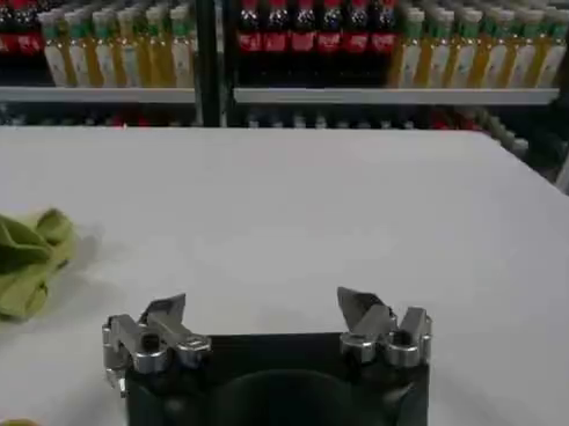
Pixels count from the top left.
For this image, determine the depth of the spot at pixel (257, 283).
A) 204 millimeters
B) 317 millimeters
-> B
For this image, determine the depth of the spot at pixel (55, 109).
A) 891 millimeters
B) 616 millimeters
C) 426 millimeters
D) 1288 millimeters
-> D
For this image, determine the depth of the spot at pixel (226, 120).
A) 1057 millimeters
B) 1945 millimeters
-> A
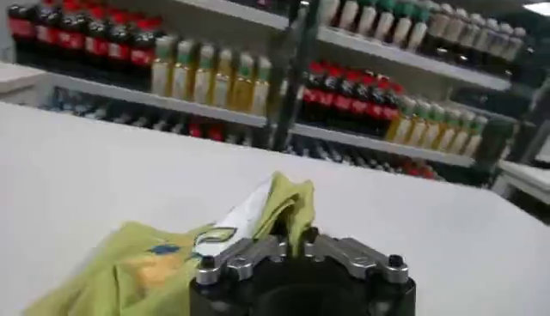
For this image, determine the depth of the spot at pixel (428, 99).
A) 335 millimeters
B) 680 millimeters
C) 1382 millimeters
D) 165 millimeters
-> C
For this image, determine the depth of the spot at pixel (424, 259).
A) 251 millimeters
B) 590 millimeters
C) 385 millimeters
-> C
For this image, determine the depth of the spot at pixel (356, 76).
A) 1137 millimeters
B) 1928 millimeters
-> A
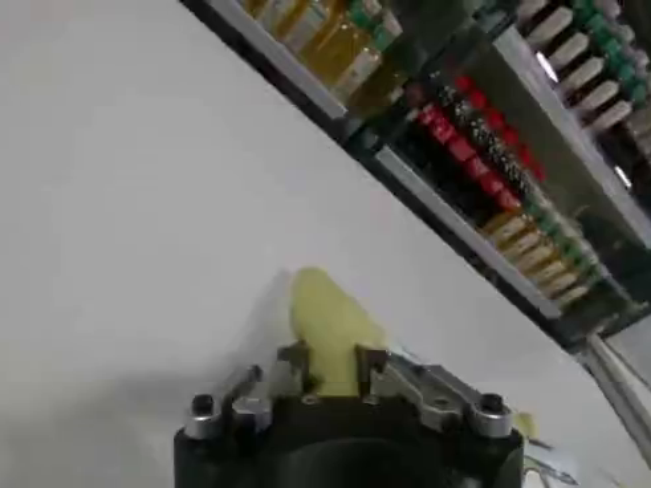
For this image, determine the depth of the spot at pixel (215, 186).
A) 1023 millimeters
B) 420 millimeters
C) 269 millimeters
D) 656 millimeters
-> C
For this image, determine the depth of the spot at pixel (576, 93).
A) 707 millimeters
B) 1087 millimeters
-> B
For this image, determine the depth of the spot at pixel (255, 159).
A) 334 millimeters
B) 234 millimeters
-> A
